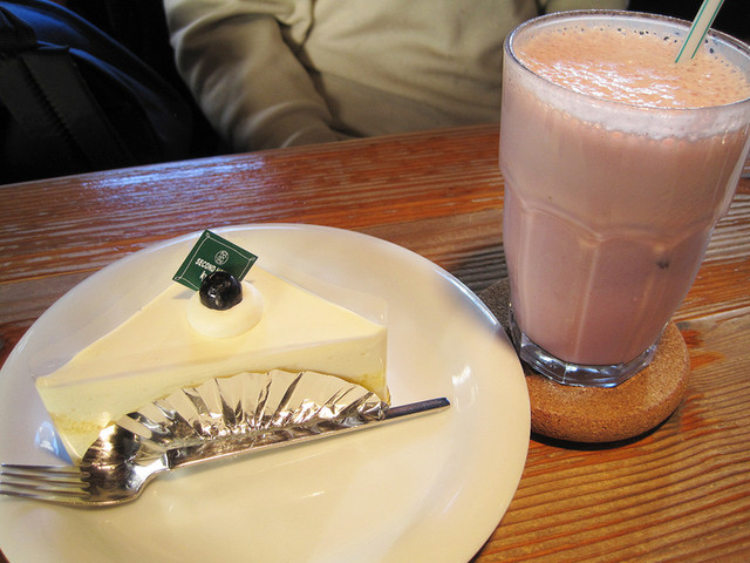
The Euclidean distance from the aluminum foil wrapper at (239, 418) to the white cream dollop at (226, 317) measures 4.6 cm.
The distance of the cork coaster at (604, 402) from the glass base at (571, 368) is about 2.5 cm.
The depth at the glass base is 32.5 cm.
In camera coordinates, the aluminum foil wrapper has a depth of 31.3 cm.
